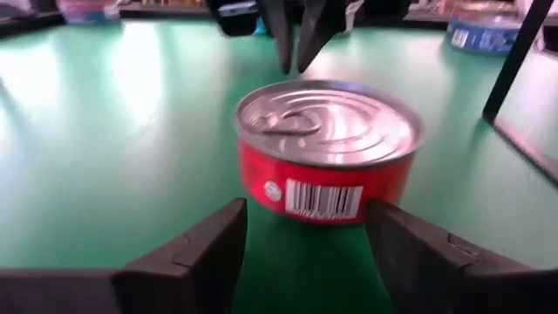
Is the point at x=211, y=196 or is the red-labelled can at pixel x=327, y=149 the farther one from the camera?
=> point at x=211, y=196
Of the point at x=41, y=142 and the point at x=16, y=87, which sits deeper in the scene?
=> point at x=16, y=87
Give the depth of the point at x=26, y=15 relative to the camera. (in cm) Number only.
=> 41.5
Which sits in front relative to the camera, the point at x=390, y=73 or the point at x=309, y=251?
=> point at x=309, y=251
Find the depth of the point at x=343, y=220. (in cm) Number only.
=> 10.5
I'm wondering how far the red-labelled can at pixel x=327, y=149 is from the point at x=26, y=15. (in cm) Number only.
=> 54.5
